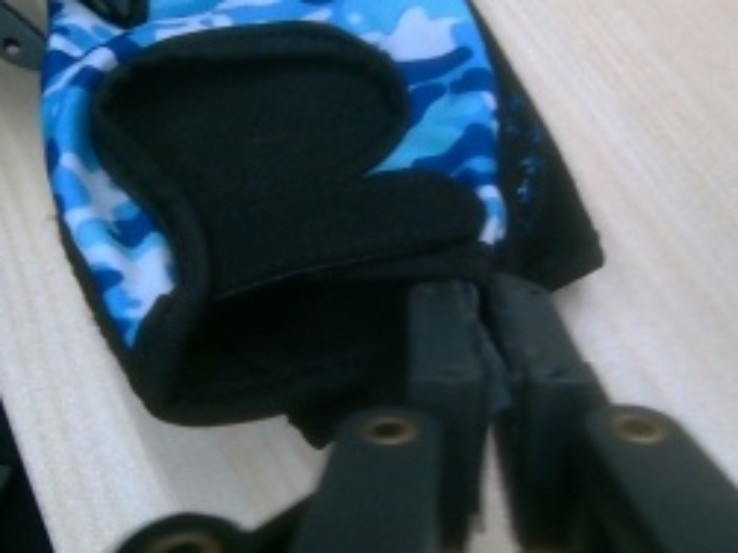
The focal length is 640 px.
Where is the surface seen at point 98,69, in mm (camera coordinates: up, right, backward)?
(35, -46, -112)

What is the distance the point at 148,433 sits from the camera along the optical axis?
131 millimetres

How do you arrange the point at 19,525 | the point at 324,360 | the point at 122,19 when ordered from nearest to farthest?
the point at 324,360 → the point at 122,19 → the point at 19,525

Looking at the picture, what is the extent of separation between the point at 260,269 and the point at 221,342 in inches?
0.51

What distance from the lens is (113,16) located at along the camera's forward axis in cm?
14.1

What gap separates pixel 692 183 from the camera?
0.452ft

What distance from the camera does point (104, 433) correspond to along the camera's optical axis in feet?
0.431

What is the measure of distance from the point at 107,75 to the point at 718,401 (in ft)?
0.419

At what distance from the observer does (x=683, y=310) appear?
5.06 inches

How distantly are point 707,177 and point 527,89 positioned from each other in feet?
0.149

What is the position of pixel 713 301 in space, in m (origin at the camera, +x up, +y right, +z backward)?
(-0.005, 0.072, -0.129)

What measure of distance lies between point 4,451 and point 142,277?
172 millimetres

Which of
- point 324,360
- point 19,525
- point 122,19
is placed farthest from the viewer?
point 19,525

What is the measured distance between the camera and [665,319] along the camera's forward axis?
5.05 inches

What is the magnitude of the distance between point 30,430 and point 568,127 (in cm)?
13.2

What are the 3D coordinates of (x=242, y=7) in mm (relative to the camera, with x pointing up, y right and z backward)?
(56, -26, -134)

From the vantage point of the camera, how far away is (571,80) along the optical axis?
149 millimetres

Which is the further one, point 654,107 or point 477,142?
point 654,107

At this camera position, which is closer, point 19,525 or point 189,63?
point 189,63

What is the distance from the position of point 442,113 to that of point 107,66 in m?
0.060

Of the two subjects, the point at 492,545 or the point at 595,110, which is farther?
the point at 595,110

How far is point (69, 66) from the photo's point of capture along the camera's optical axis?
0.124 metres

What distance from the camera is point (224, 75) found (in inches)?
4.52
